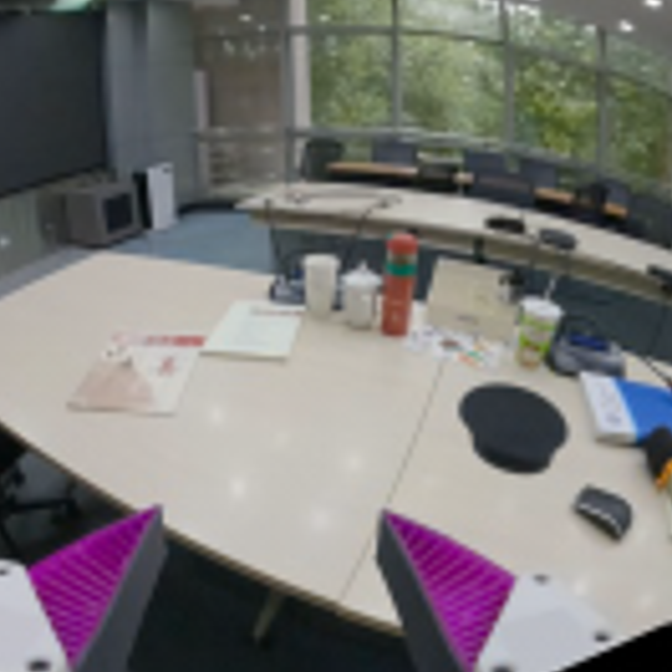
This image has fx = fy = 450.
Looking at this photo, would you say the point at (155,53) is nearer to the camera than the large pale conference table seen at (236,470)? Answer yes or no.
No
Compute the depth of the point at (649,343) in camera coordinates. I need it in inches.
79.7 inches
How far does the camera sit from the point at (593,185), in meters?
2.653 meters
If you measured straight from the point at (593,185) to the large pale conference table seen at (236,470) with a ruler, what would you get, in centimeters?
313.7 centimeters
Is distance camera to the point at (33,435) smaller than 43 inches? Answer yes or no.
Yes
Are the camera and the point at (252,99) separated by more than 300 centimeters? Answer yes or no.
Yes
